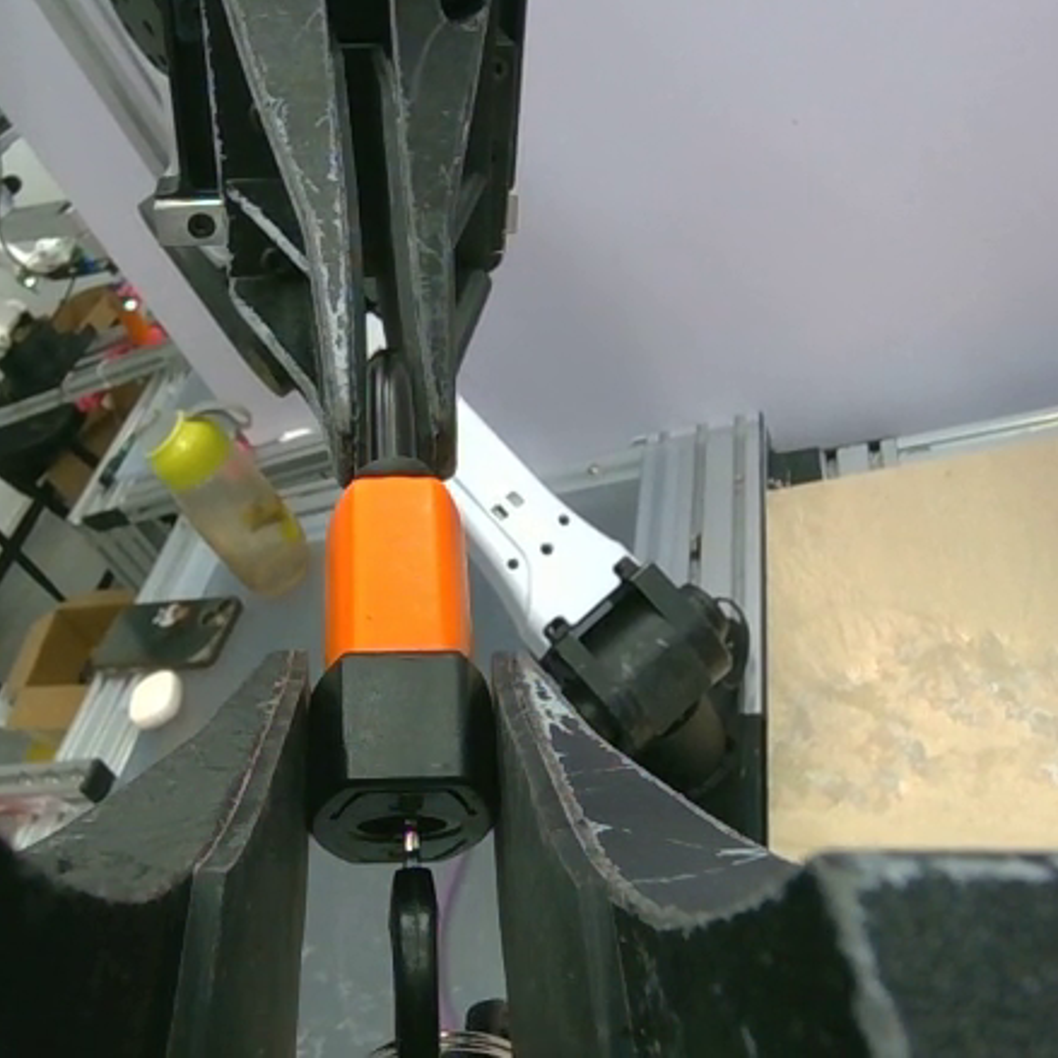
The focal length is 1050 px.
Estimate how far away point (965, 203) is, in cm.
64.1
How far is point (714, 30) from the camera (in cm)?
60.7
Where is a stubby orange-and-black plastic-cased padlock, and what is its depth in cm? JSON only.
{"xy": [398, 697], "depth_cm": 12.2}
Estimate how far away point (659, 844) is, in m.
0.077
